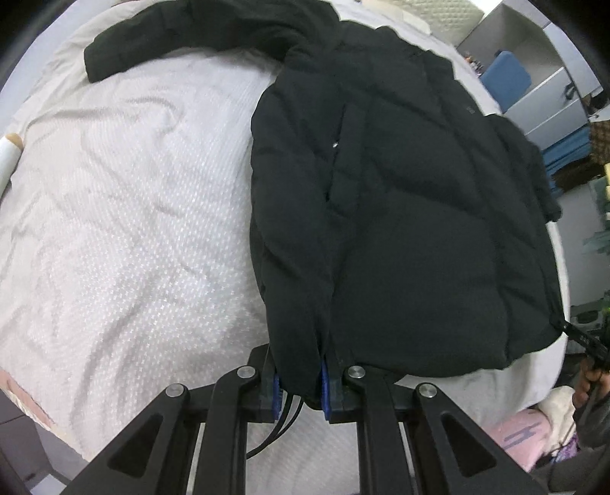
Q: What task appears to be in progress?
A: Folding or arranging a garment on a bed.
Q: Is the spot at 132,233 or the spot at 386,102 the nearer one?
A: the spot at 132,233
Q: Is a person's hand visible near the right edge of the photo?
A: Yes, it is visible.
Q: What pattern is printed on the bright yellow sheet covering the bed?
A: The sheet covering the bed is white rather than bright yellow.
Q: Could you estimate how far the large black puffer jacket near 400,198 is from the camera in mm?
A: roughly 207mm
Q: Report the point-to-point distance between the spot at 383,245 and the spot at 344,270. (Unit: mm)
A: roughly 42mm
Q: Kindly provide the distance between the large black puffer jacket near 400,198 and the white textured bedsheet near 126,236. (Unit: mm)
A: roughly 268mm
